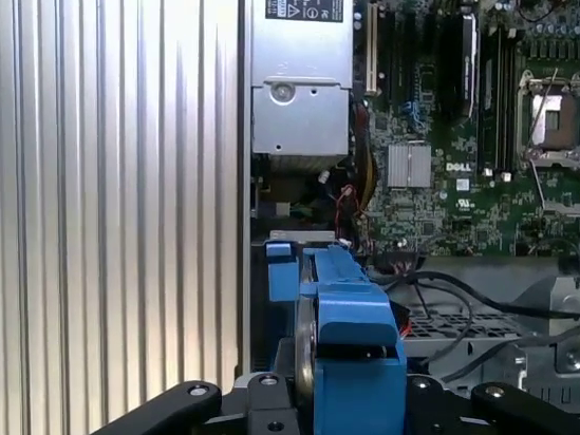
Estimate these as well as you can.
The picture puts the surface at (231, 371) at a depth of 18 inches.
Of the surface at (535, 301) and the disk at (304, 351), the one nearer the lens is the disk at (304, 351).
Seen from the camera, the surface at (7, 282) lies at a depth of 17 inches.
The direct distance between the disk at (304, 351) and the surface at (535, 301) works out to 13 inches.
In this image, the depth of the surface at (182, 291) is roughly 17 inches.
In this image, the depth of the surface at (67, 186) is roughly 17 inches.
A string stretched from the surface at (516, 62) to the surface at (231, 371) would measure 17 inches.
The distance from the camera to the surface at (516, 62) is 17 inches.
